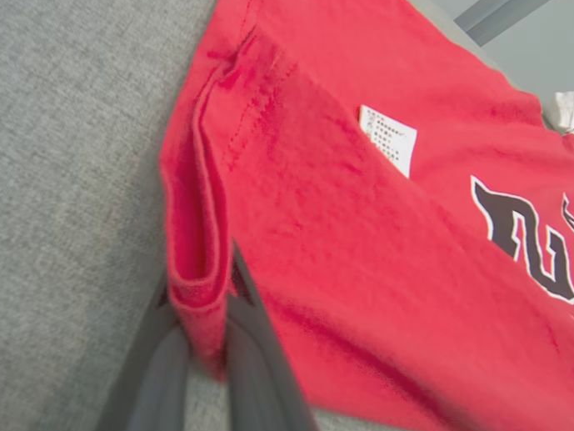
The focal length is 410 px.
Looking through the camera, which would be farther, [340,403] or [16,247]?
[340,403]

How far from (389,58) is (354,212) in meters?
0.101

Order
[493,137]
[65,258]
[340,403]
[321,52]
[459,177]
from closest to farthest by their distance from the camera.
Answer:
[65,258] < [340,403] < [321,52] < [459,177] < [493,137]

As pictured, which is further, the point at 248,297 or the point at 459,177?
the point at 459,177

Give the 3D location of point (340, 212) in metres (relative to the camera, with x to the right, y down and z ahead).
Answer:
(0.017, -0.001, 0.139)

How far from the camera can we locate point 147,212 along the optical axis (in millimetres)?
102

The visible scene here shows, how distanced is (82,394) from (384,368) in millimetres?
87

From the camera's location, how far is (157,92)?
0.117 metres

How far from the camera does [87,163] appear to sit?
0.096m

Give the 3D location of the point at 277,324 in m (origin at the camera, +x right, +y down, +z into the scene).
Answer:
(-0.003, 0.030, 0.112)

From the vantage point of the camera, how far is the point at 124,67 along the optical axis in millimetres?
112

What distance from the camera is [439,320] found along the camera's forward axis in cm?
15.3

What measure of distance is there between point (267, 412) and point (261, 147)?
0.277 ft

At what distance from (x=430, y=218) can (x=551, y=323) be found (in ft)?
0.251

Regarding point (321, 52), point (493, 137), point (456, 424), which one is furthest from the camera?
point (493, 137)

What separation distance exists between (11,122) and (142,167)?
3.4 cm

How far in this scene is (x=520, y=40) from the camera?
69.1cm

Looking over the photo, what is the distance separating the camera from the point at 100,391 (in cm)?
8.2

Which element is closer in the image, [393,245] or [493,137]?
[393,245]

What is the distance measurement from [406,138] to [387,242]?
6.1 cm

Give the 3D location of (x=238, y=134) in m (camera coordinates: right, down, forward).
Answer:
(-0.015, -0.025, 0.127)

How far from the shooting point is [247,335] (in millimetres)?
76

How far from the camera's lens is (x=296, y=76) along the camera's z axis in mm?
141
